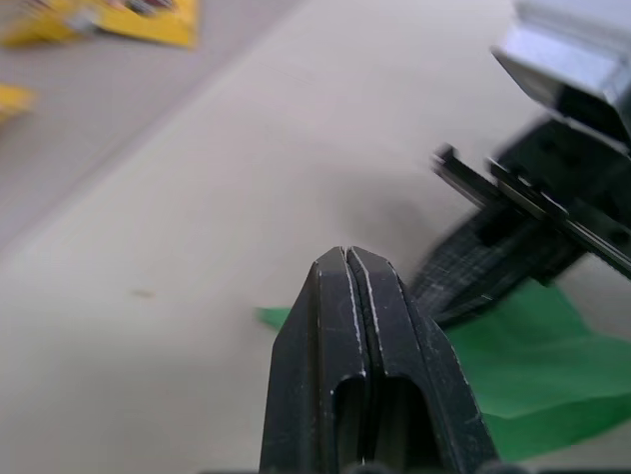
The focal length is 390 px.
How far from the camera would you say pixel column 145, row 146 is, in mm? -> 241 millimetres
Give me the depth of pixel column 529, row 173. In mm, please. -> 148 millimetres
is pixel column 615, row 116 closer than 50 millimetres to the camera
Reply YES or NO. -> NO
